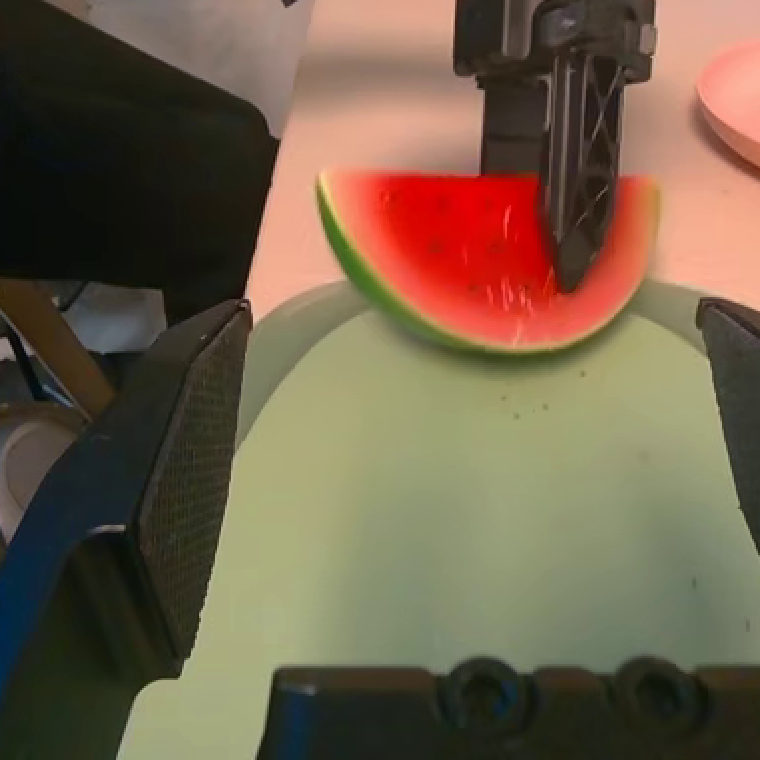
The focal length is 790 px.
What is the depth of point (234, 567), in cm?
20.8
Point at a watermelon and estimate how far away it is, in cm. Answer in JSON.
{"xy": [445, 250], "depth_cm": 26.2}
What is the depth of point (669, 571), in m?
0.202
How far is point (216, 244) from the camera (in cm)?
54.1
